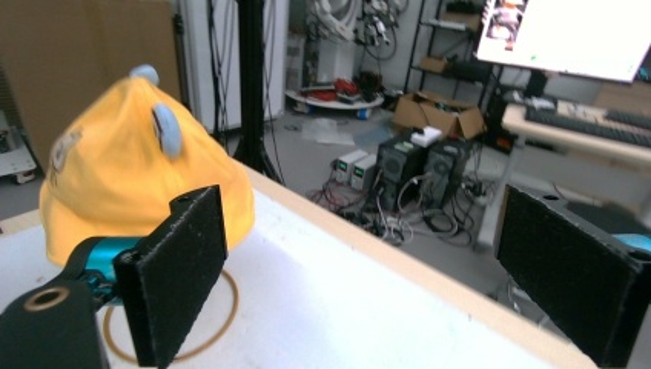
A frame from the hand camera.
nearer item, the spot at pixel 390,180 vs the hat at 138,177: hat at 138,177
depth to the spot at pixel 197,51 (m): 1.969
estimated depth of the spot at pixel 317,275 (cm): 50.2
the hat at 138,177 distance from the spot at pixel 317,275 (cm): 30.8
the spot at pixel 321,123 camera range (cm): 286.8
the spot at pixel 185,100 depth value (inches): 84.4
